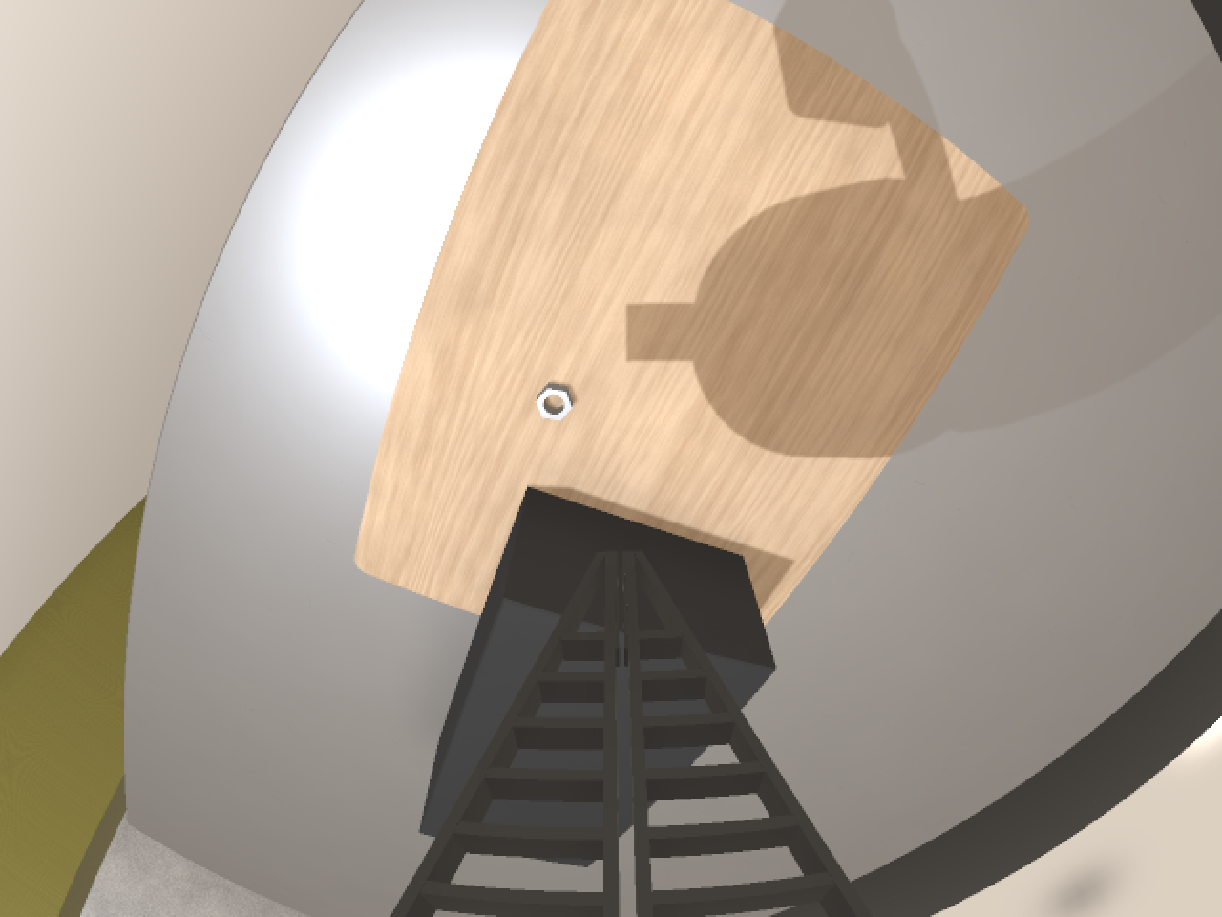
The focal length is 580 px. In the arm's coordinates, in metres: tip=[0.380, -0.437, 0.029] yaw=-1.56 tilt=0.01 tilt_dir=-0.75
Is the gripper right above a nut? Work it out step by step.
Nut: pixel (547, 407)
Where the gripper would land: (614, 362)
Gap right in the picture ≈ -0.028 m
Gap up in the picture ≈ -0.018 m
Picture right, in the arm's axes = (cos(yaw), sin(yaw)) = (cos(-1.56), sin(-1.56)) = (0.011, -1.000)
Picture up, in the arm's axes = (-sin(yaw), cos(yaw)) = (1.000, 0.011)
Move = gap right × picture right + gap up × picture up = -0.028 × (0.011, -1.000) + (-0.018) × (1.000, 0.011) = (-0.018, 0.028) m
Target = tip + move = (0.380, -0.437) + (-0.018, 0.028) = (0.362, -0.409) m
Distance to move = √((-0.018)² + 0.028²) = 0.033 m
Lined up (within 0.02 m)? 0.033 ≥ 0.02, so no
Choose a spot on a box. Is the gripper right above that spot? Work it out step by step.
Box: pixel (527, 621)
Where the gripper would land: (614, 362)
Gap right in the picture ≈ -0.033 m
Gap up in the picture ≈ -0.067 m
Picture right, in the arm's axes = (cos(yaw), sin(yaw)) = (cos(-1.56), sin(-1.56)) = (0.011, -1.000)
Picture up, in the arm's axes = (-sin(yaw), cos(yaw)) = (1.000, 0.011)
Move = gap right × picture right + gap up × picture up = -0.033 × (0.011, -1.000) + (-0.067) × (1.000, 0.011) = (-0.067, 0.032) m
Target = tip + move = (0.380, -0.437) + (-0.067, 0.032) = (0.313, -0.405) m
Distance to move = √((-0.067)² + 0.032²) = 0.074 m
Lined up (within 0.02 m)? 0.074 ≥ 0.02, so no
